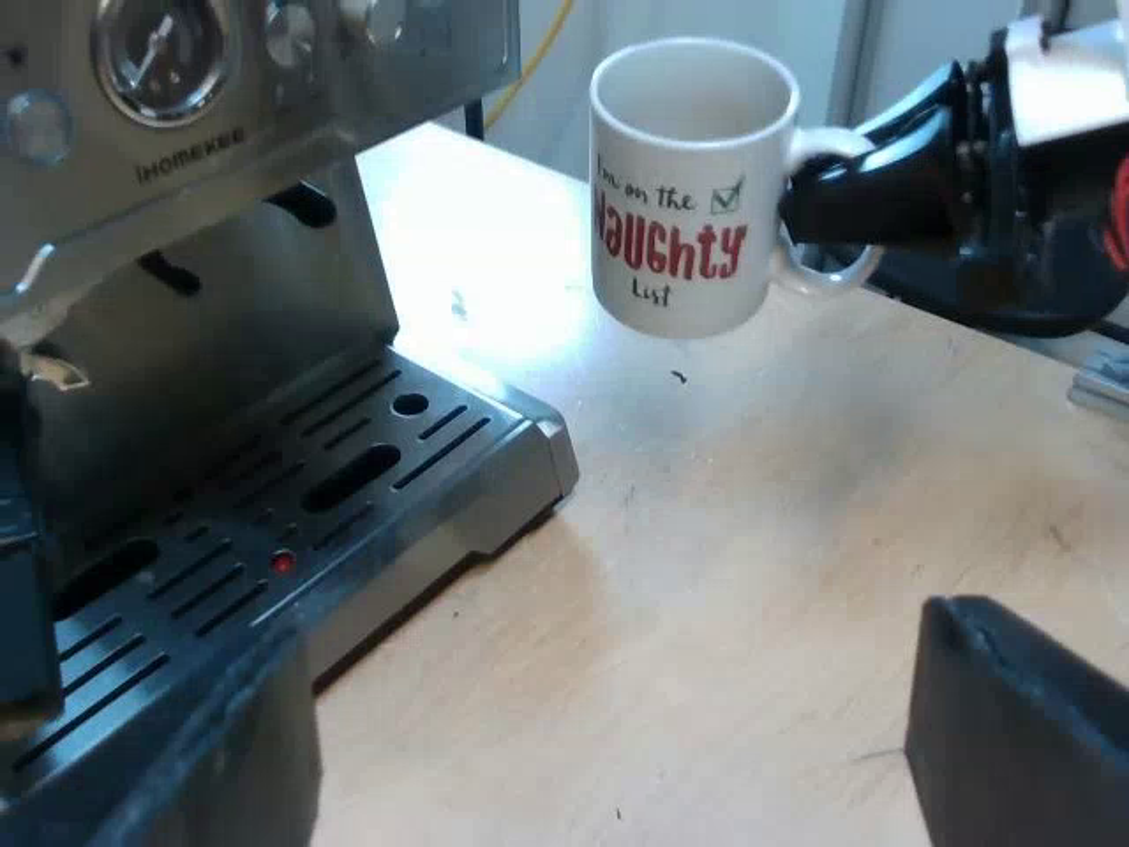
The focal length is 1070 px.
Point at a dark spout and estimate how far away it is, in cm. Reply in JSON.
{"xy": [300, 203], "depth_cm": 43.2}
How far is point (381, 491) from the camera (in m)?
0.491
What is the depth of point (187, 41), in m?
0.310
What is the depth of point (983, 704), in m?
0.101
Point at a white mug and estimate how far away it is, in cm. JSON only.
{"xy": [692, 186], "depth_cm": 39.0}
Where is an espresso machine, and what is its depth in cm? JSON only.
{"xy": [212, 318], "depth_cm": 48.3}
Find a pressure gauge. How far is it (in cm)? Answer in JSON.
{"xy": [163, 53], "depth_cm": 30.5}
